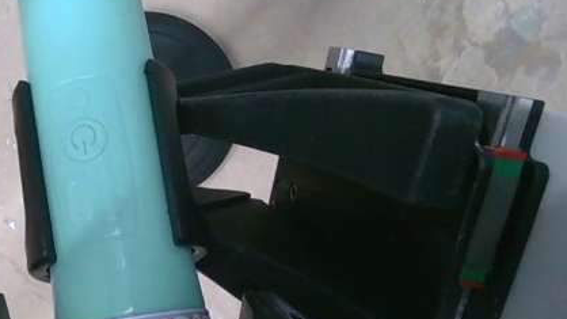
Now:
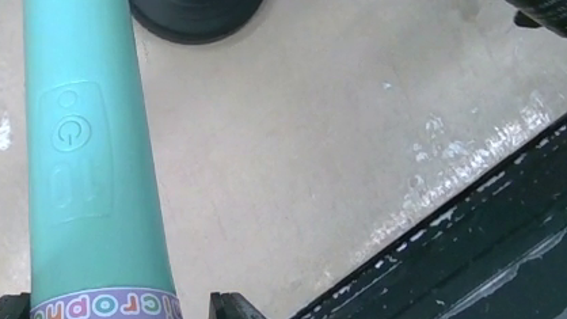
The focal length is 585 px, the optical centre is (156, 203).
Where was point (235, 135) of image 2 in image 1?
hidden
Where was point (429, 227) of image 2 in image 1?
out of view
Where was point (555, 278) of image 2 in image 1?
out of view
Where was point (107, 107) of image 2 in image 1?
moved
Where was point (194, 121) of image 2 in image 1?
hidden
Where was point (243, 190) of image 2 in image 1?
hidden
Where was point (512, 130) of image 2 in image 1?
hidden
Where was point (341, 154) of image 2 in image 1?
hidden
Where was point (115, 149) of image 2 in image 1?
moved
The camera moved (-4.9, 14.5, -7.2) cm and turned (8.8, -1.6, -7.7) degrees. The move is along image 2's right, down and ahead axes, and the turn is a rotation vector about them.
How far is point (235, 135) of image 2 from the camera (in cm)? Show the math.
In image 1: hidden, so can't triangulate
Estimated depth ~ 44.4 cm
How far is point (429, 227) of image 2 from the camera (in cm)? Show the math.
In image 1: out of view, so can't triangulate
Estimated depth ~ 43.6 cm
